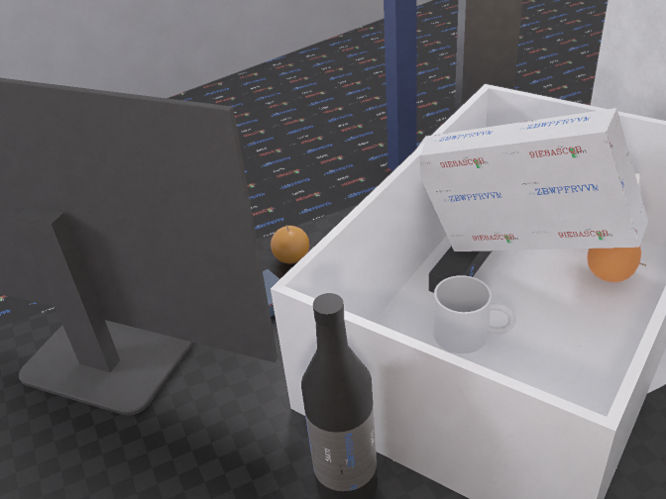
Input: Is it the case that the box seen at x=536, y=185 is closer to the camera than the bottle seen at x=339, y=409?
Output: no
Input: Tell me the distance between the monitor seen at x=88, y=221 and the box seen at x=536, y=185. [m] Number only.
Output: 0.593
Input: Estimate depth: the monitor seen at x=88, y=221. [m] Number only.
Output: 0.879
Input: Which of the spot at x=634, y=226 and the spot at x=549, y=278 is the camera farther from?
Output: spot at x=549, y=278
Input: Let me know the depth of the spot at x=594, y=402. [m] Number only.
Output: 0.937
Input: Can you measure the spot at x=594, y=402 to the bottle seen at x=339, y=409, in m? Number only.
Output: 0.400
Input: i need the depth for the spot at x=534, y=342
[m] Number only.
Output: 1.029
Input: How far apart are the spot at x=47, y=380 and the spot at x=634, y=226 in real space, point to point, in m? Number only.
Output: 0.852
